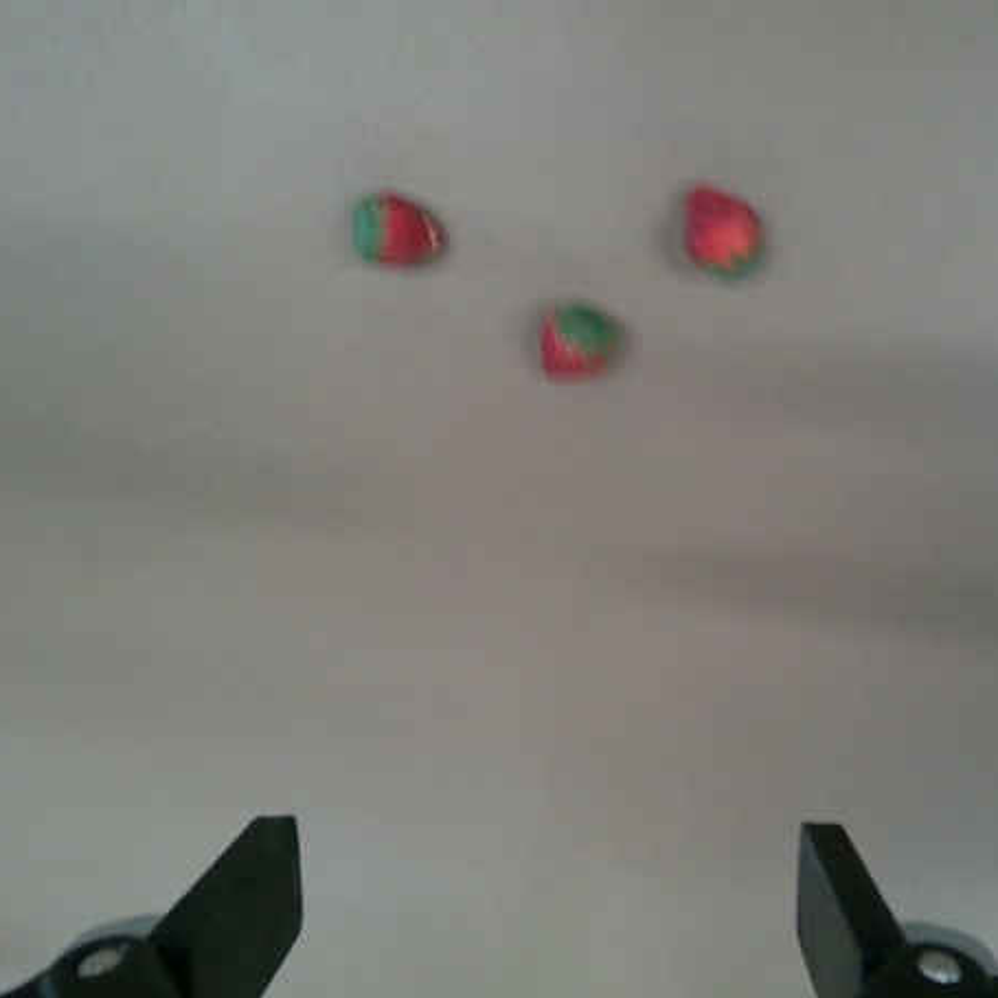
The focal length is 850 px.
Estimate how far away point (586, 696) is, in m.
0.46
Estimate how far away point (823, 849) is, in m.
0.13
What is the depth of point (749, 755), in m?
0.47
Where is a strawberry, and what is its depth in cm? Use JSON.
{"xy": [395, 231], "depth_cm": 35.1}
